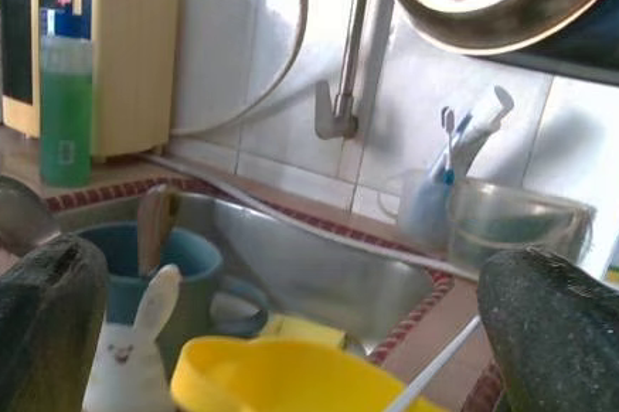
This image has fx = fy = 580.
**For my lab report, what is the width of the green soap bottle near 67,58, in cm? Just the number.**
5.8

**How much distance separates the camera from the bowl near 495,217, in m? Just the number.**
0.538

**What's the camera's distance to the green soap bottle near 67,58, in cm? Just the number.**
63.7

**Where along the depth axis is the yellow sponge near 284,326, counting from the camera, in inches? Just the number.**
27.4

